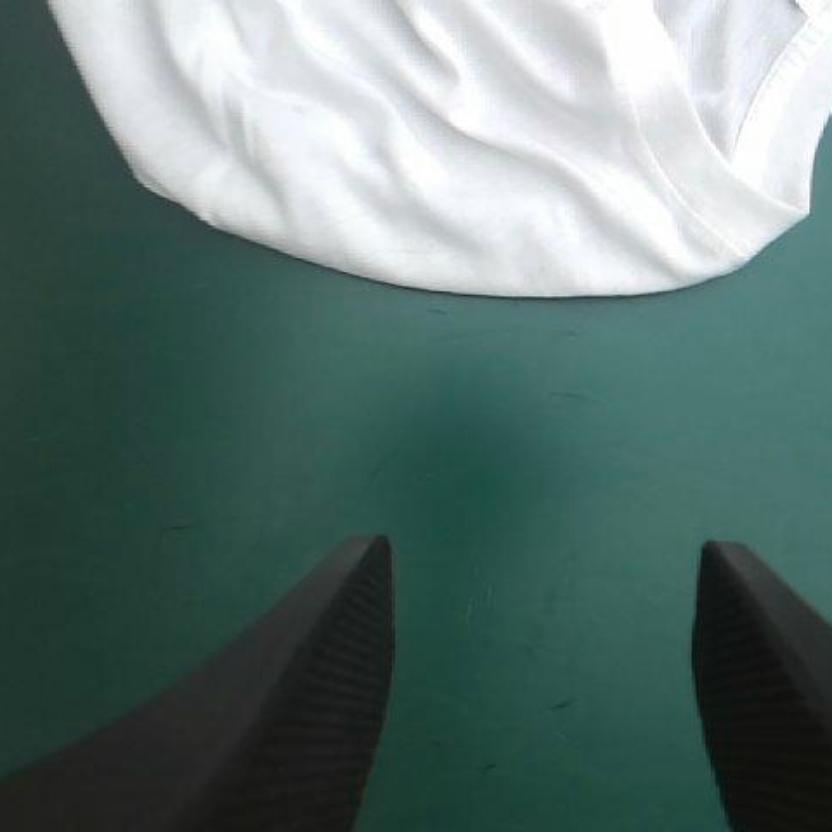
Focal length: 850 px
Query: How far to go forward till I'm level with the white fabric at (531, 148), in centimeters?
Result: The white fabric at (531, 148) is 19.0 cm ahead.
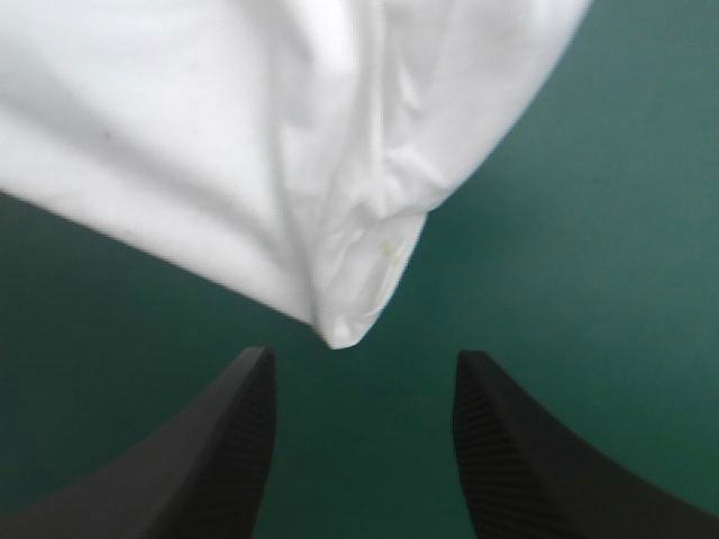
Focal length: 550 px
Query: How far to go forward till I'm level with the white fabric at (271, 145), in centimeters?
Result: The white fabric at (271, 145) is 8.6 cm ahead.
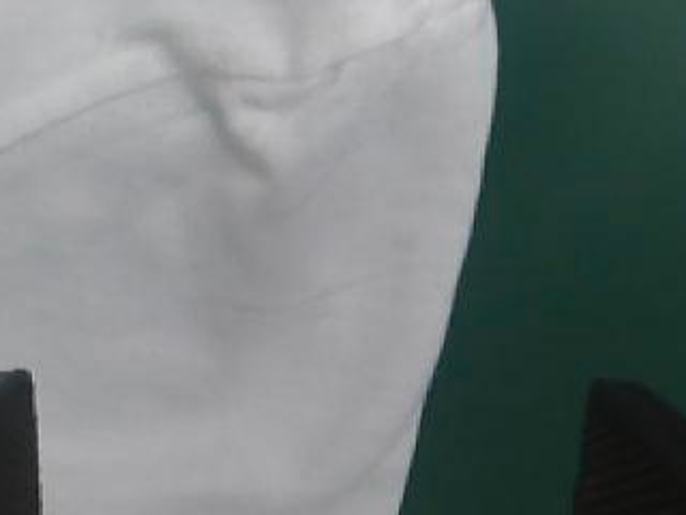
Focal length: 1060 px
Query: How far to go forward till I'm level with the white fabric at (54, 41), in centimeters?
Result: The white fabric at (54, 41) is 6.5 cm ahead.
